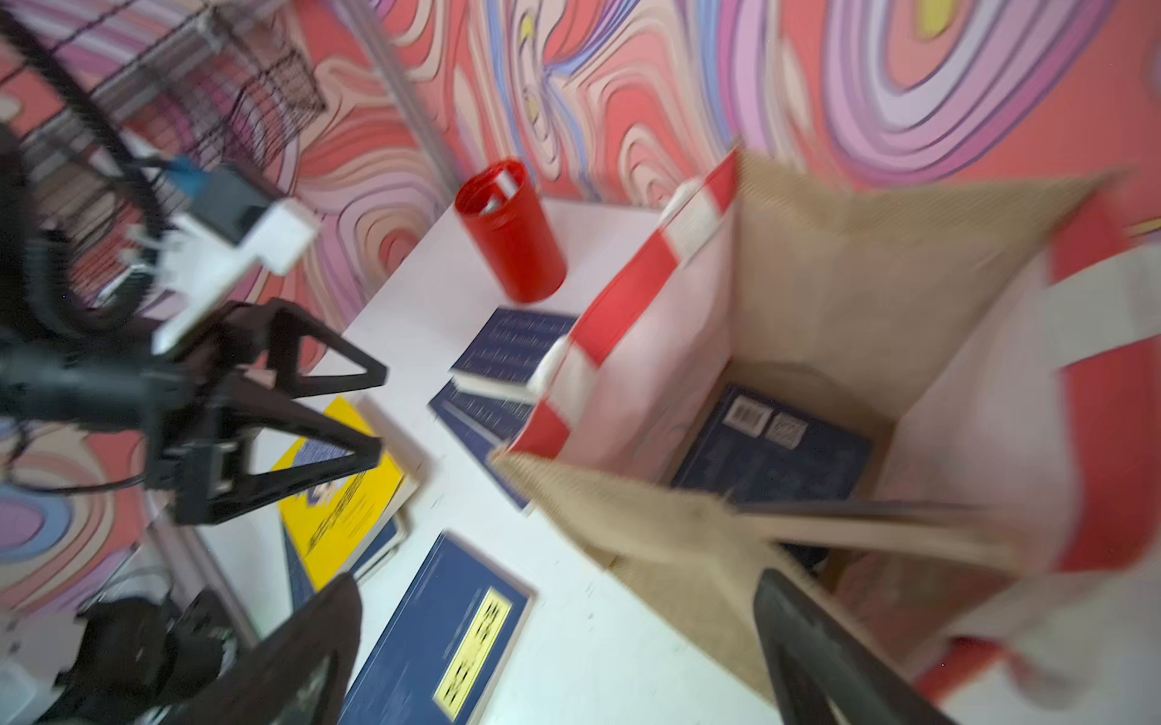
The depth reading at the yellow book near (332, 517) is 47.8 cm.
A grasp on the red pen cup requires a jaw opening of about 9.6 cm.
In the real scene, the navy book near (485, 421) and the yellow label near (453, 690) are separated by 24.9 cm, point to point.
